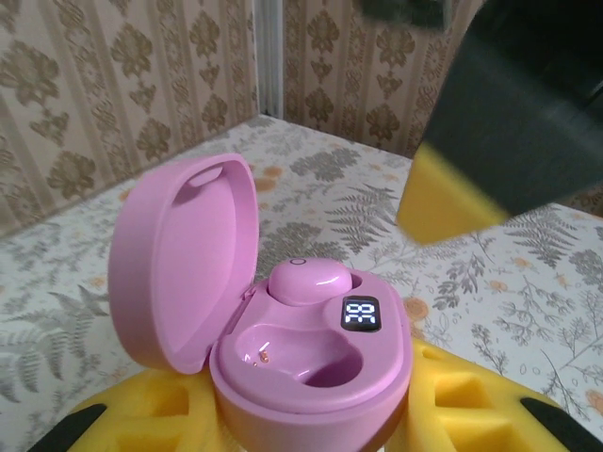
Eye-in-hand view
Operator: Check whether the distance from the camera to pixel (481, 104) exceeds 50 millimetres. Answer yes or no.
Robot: yes
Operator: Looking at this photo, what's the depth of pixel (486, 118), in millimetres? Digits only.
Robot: 109
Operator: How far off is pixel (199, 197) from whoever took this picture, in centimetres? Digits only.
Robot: 8.8
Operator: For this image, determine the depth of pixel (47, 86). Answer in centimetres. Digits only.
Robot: 45.1
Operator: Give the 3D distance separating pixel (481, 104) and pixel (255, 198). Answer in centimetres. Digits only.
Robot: 7.3
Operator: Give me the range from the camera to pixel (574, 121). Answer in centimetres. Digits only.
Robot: 10.1
